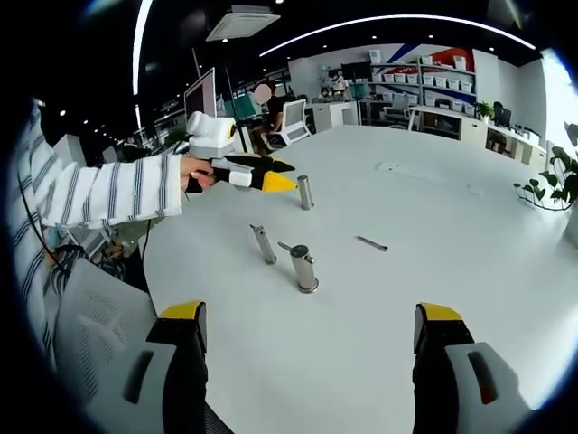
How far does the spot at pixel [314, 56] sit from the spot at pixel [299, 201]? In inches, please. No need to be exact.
245 inches.
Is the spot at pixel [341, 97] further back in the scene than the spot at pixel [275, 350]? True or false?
True.
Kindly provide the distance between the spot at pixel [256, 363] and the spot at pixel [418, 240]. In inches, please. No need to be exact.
11 inches.
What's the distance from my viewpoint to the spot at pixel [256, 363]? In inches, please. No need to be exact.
6 inches.
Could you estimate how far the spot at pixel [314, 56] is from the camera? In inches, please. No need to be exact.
165 inches.
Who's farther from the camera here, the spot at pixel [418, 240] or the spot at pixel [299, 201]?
The spot at pixel [299, 201].
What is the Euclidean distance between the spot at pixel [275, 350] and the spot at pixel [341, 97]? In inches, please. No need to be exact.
186 inches.
